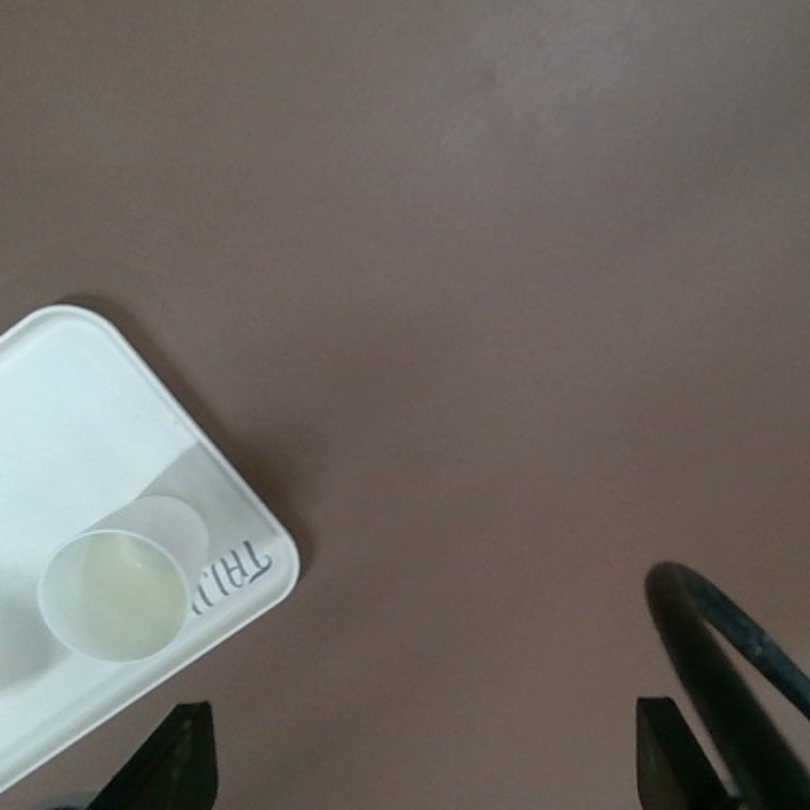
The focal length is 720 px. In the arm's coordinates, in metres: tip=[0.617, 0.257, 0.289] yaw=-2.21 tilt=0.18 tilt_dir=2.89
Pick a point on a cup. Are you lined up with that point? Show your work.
Cup: pixel (115, 588)
Spot straight below the gripper: (416, 414)
Error right in the picture ~ -0.181 m
Error up in the picture ~ -0.093 m
Picture right, in the arm's axes = (cos(yaw), sin(yaw)) = (cos(-2.21), sin(-2.21)) = (-0.597, -0.803)
Picture up, in the arm's axes = (-sin(yaw), cos(yaw)) = (0.803, -0.597)
Move = error right * picture right + error up * picture up = -0.181 * (-0.597, -0.803) + (-0.093) * (0.803, -0.597) = (0.033, 0.201) m
Goal = tip + move = (0.617, 0.257) + (0.033, 0.201) = (0.650, 0.458) m
Distance to move = sqrt(0.033**2 + 0.201**2) = 0.204 m
Lined up (within 0.02 m)? 0.204 >= 0.02, so no
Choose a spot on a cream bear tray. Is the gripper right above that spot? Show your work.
Cream bear tray: pixel (56, 427)
Spot straight below the gripper: (416, 414)
Error right in the picture ~ -0.211 m
Error up in the picture ~ 0.001 m
Picture right, in the arm's axes = (cos(yaw), sin(yaw)) = (cos(-2.21), sin(-2.21)) = (-0.597, -0.803)
Picture up, in the arm's axes = (-sin(yaw), cos(yaw)) = (0.803, -0.597)
Move = error right * picture right + error up * picture up = -0.211 * (-0.597, -0.803) + 0.001 * (0.803, -0.597) = (0.127, 0.169) m
Goal = tip + move = (0.617, 0.257) + (0.127, 0.169) = (0.744, 0.426) m
Distance to move = sqrt(0.127**2 + 0.169**2) = 0.211 m
Lined up (within 0.02 m)? 0.211 >= 0.02, so no
